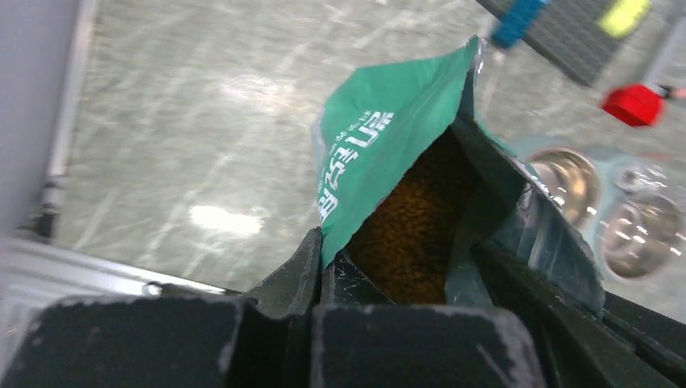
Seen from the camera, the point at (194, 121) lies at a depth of 18in.
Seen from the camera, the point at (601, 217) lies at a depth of 18in.
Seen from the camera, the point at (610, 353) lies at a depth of 3in.
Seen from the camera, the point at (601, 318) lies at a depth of 4in.
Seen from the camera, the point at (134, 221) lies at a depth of 18in.
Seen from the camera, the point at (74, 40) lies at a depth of 17in.
